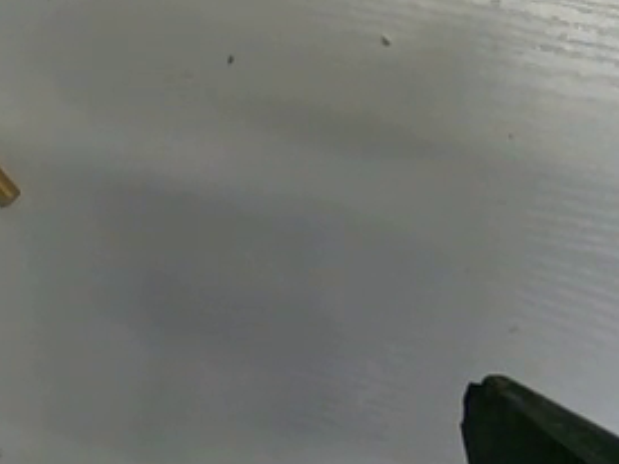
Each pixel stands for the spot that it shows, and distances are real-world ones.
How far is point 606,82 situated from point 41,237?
164 millimetres

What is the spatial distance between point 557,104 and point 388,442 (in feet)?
0.346

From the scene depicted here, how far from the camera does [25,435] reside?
0.915ft

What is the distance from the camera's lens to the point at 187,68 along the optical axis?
248 mm

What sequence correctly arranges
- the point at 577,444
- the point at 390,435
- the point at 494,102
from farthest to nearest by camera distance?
1. the point at 390,435
2. the point at 494,102
3. the point at 577,444

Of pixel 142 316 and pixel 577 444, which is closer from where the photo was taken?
pixel 577 444

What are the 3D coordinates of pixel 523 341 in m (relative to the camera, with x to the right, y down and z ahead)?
(0.058, 0.030, 0.250)

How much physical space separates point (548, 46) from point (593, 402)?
97 mm

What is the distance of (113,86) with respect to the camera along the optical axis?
9.91 inches

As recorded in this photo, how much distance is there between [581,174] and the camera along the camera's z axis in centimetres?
23.9

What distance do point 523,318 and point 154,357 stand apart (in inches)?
4.25

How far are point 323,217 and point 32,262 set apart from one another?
0.091 meters

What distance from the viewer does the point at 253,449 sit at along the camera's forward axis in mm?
268

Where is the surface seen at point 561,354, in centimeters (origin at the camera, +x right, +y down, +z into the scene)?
(6.8, 3.4, 24.9)

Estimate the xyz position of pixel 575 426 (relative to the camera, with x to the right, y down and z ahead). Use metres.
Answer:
(0.034, 0.025, 0.118)

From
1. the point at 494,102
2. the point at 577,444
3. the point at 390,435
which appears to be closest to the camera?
the point at 577,444

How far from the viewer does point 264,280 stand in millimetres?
257

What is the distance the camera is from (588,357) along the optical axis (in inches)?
9.77

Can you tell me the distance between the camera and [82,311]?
0.267m

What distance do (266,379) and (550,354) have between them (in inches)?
3.16

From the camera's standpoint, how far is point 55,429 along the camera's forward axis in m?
0.277

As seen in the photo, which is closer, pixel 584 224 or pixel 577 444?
pixel 577 444

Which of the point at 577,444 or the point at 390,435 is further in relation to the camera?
the point at 390,435
